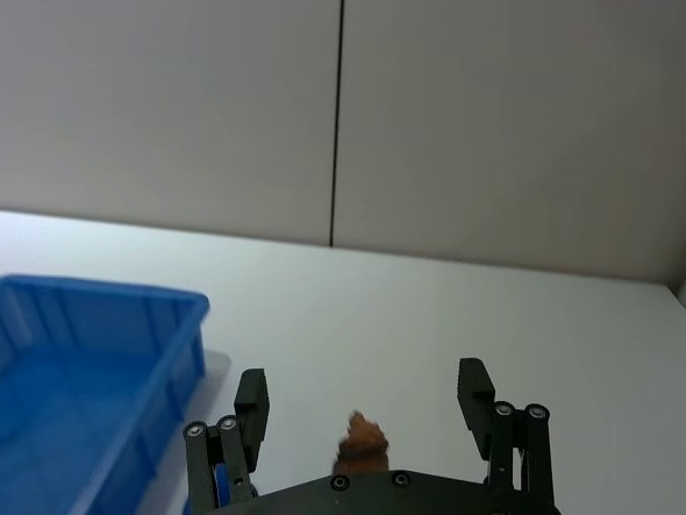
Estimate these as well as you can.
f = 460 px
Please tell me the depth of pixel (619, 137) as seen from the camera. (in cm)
Close to 47.3 cm.
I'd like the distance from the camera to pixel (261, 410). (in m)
Estimated at 0.160 m.
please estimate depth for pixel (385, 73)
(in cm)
Estimated at 47.7 cm.
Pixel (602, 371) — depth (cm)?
Depth: 42.5 cm.
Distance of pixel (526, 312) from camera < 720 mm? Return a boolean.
true
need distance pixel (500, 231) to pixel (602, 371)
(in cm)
approx 19.5 cm
